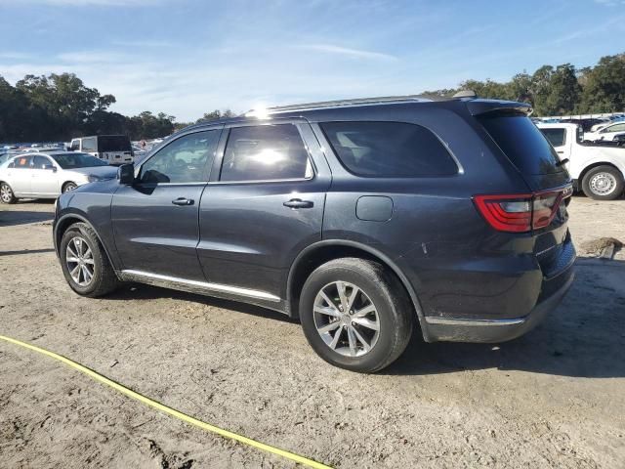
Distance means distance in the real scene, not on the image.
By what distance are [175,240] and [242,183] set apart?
33.7 inches

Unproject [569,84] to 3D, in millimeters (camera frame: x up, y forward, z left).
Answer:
(23062, 77375, -39588)

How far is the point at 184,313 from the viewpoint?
4.66 m

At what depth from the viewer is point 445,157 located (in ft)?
9.95

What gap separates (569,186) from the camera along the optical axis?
344 cm

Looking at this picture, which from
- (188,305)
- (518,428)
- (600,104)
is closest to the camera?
(518,428)

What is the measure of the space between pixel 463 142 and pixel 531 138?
641mm

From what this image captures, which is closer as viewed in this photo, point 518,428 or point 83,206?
point 518,428

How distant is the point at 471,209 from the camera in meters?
2.85

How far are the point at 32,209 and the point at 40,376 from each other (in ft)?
37.6

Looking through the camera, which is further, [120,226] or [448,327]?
[120,226]

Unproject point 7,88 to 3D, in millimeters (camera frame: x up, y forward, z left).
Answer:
(23150, 79750, 48391)

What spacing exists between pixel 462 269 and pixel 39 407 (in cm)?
267

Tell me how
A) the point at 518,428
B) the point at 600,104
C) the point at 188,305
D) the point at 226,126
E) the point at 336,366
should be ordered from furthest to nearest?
the point at 600,104 > the point at 188,305 > the point at 226,126 > the point at 336,366 > the point at 518,428

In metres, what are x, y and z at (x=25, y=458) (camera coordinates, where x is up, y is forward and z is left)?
(-1.16, 2.59, 1.48)

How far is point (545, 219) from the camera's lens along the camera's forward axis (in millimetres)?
2979

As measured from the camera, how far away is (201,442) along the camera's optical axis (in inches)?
106

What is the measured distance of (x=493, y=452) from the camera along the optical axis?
2.52m

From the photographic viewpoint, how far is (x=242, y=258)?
381 centimetres

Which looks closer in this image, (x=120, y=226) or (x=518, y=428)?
(x=518, y=428)

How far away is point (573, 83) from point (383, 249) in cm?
8754

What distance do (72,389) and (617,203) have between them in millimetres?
10576

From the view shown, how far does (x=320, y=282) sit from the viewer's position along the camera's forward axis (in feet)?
11.1
